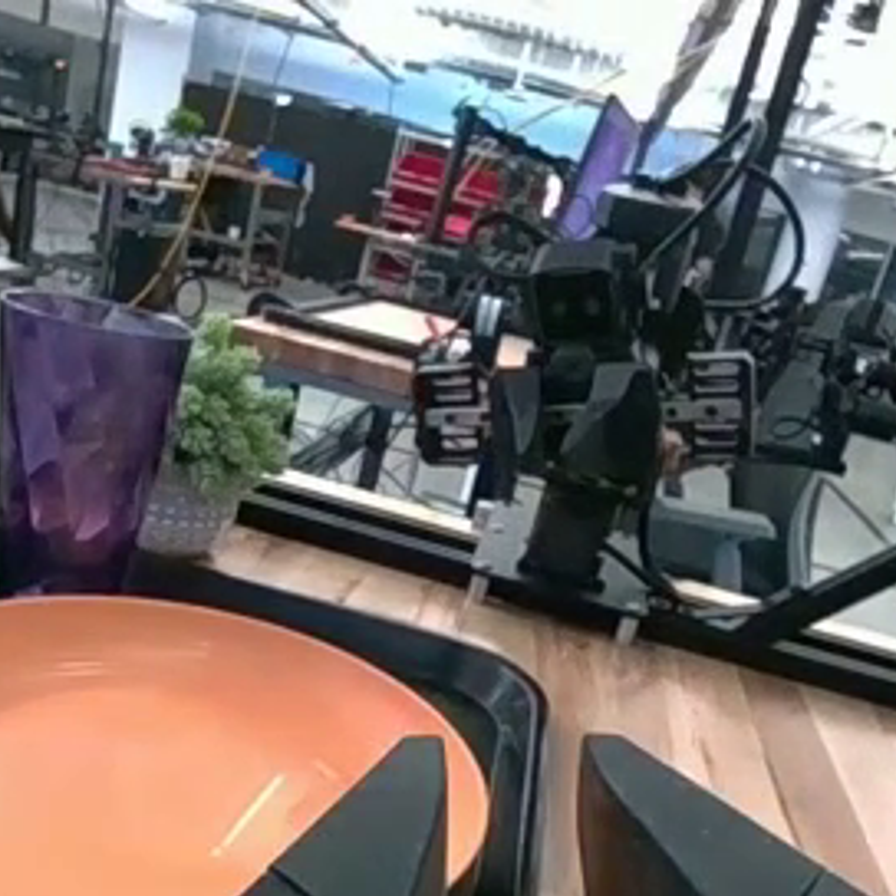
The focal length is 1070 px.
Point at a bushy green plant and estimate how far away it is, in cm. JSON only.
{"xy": [232, 413], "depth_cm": 64.7}
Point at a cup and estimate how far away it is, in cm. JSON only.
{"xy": [93, 357], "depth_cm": 48.0}
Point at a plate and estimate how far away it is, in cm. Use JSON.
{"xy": [77, 752], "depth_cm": 43.8}
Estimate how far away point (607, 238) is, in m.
0.602
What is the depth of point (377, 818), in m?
0.084
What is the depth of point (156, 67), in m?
4.965
